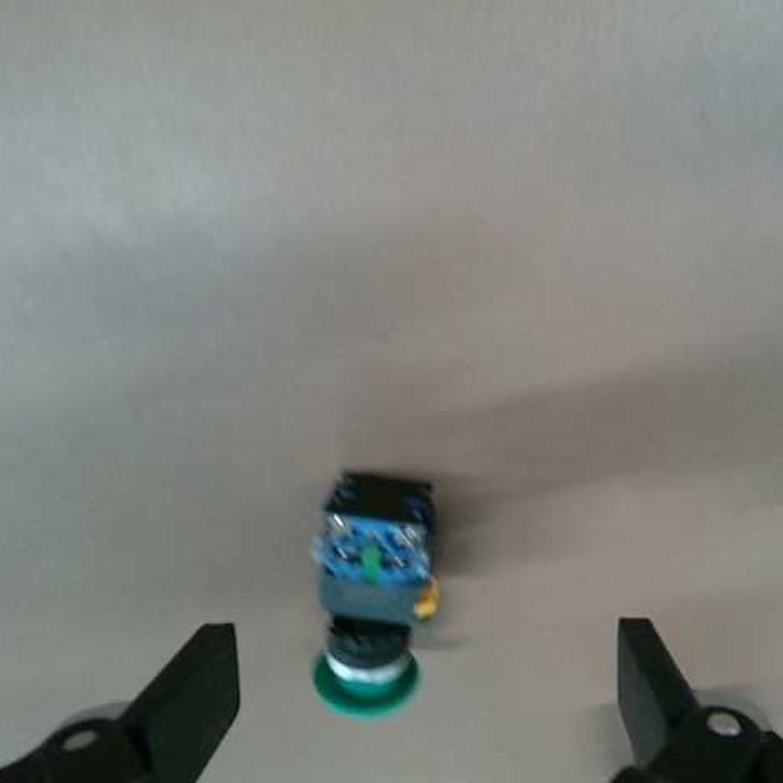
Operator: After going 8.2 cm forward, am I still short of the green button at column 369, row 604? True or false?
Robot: False.
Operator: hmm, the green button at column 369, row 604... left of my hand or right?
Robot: Left.
